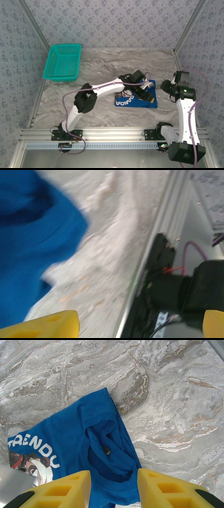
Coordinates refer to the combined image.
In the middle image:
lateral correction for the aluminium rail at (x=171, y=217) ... Right.
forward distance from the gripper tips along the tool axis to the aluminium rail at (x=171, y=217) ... 305mm.
